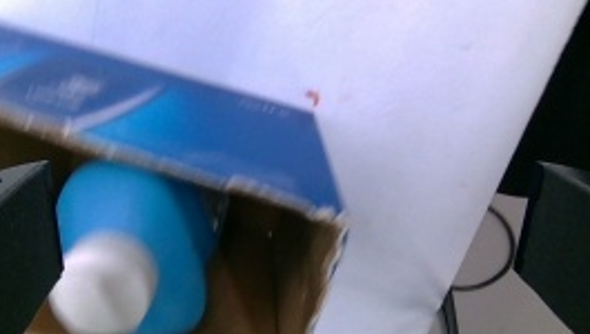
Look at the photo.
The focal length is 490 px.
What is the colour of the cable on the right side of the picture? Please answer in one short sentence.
The cable is black.
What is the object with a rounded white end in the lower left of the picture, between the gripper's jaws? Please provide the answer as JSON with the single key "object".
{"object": "bottle"}
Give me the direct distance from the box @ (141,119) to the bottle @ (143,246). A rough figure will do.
6 centimeters
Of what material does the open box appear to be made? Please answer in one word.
Cardboard
